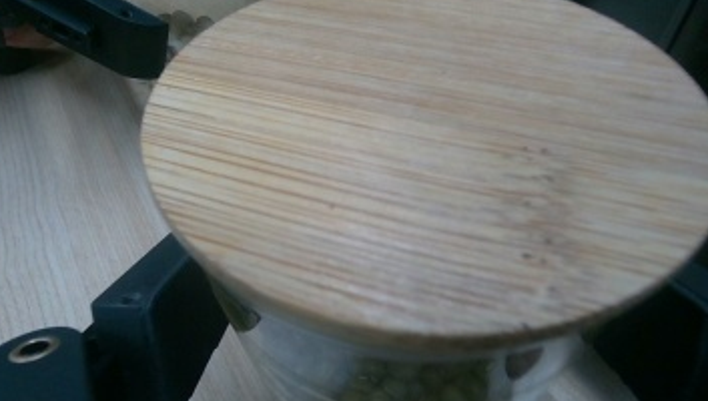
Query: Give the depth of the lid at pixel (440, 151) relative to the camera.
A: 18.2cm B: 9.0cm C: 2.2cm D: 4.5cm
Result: D
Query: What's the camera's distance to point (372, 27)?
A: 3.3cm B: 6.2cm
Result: B
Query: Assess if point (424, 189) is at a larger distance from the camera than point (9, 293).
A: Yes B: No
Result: B
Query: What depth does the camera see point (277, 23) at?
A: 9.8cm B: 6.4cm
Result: B
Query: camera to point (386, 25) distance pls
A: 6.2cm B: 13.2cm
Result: A
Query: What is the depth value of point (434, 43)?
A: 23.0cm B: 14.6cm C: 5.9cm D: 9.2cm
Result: C
